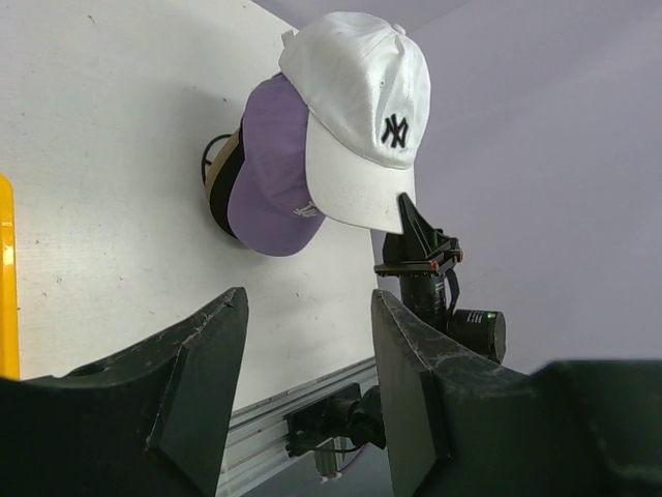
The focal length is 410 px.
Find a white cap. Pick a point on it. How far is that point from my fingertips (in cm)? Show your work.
Where the fingertips would meet: at (308, 298), depth: about 14.9 cm
White cap: at (359, 75), depth: about 41.9 cm
Forward = object depth - fingertip depth = 41.9 - 14.9 = 27.0 cm
Right of the fingertips: about 4.3 cm
Down from the fingertips: about -20.0 cm
Distance = sqrt(forward^2 + right^2 + down^2) = sqrt(27.0^2 + 4.3^2 + (-20.0)^2) = 33.9 cm
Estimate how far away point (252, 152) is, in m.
0.493
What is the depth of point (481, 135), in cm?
83.9
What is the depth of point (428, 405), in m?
0.064
